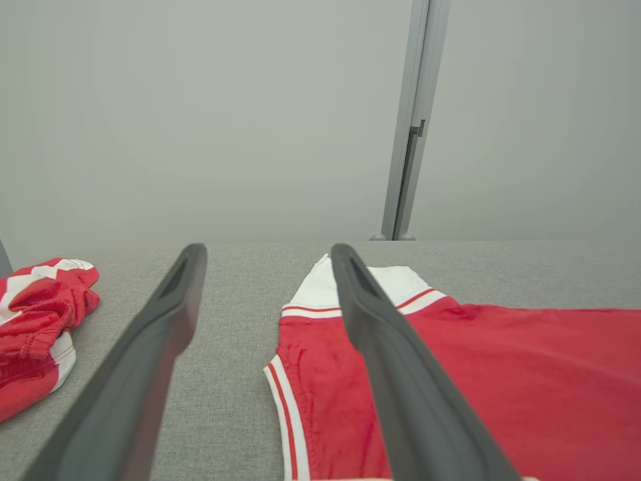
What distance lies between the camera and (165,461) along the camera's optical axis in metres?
0.193

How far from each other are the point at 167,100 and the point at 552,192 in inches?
34.86

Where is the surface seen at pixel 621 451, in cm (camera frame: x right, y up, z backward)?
(19.1, -13.5, -22.2)

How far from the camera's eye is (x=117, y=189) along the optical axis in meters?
0.697

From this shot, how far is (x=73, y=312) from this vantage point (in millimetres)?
272

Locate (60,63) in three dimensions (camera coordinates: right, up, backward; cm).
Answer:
(-51.8, 35.6, -56.9)

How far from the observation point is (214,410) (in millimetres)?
226

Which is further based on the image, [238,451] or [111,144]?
[111,144]

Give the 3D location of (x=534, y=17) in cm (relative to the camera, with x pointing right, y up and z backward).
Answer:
(40.6, 42.3, -63.8)

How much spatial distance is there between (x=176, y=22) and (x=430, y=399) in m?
0.732

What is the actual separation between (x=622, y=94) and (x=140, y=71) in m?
0.997

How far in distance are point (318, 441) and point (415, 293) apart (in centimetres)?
17.7

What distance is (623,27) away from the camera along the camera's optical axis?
25.97 inches

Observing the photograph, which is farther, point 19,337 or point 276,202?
point 276,202

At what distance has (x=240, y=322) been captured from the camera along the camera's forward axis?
1.008ft

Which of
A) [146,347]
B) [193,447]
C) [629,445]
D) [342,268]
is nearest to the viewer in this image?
[146,347]

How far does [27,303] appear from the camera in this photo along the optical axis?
0.266 meters

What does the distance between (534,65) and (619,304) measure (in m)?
0.531

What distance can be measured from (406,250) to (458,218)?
0.415 m

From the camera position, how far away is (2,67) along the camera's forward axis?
1.823 ft

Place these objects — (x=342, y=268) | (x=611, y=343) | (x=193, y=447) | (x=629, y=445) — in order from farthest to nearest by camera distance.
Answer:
(x=611, y=343), (x=629, y=445), (x=193, y=447), (x=342, y=268)

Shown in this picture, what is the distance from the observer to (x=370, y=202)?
776 millimetres

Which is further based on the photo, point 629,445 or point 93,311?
point 93,311
